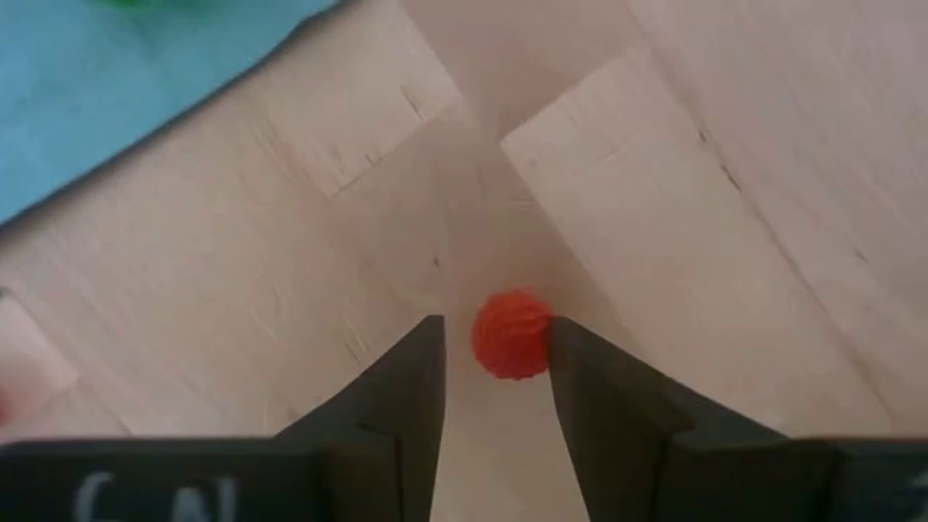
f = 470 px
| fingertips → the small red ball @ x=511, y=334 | 0.4 cm |
